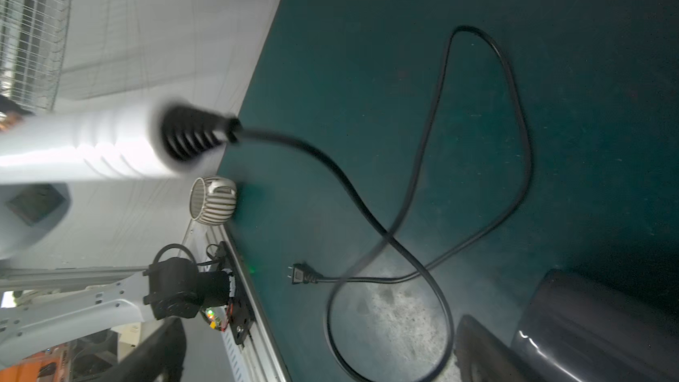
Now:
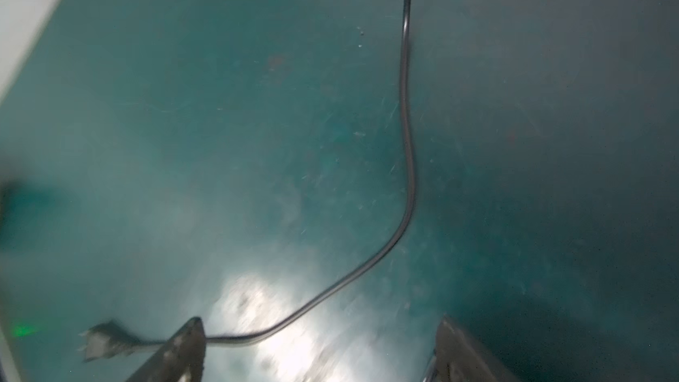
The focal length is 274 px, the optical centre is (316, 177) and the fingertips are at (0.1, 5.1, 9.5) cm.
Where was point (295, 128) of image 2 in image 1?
[420, 119]
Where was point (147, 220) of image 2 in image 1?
[321, 198]
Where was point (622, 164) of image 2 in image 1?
out of view
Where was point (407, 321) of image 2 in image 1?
[527, 260]
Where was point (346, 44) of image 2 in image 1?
[450, 49]
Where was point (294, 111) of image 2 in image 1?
[418, 106]
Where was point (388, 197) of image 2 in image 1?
[505, 163]
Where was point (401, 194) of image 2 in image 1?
[517, 159]
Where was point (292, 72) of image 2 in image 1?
[414, 77]
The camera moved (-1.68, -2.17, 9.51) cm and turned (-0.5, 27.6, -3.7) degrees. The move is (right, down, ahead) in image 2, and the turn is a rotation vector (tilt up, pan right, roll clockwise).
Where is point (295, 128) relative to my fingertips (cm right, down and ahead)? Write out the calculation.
Same point in image 1: (420, 119)
Lens distortion: small
With the camera's turn undone = (420, 119) rotated by (0.5, -27.6, 3.7) degrees = (287, 122)
Disparity in x = 287 − 295 = -8 px, too small to triangulate
Estimated depth ≈ 24.3 cm
Right of the camera ≈ -1.9 cm
Down from the camera ≈ -4.1 cm
From the fingertips = (right, down, depth) − fingertips = (-1.9, -4.1, 24.3) − (0.1, 5.1, 9.5) = (-2.0, -9.2, 14.8) cm
Between the fingers? no
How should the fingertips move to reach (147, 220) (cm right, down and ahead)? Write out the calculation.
Same point in image 1: (321, 198)
Lens distortion: small, but non-square pixels can throw off triangulation
Estimated depth ≈ 28.8 cm
Right of the camera ≈ -17.9 cm
Down from the camera ≈ 4.2 cm
From the fingertips = (right, down, depth) − fingertips = (-17.9, 4.2, 28.8) − (0.1, 5.1, 9.5) = (-18.0, -0.9, 19.3) cm
Between the fingers? no
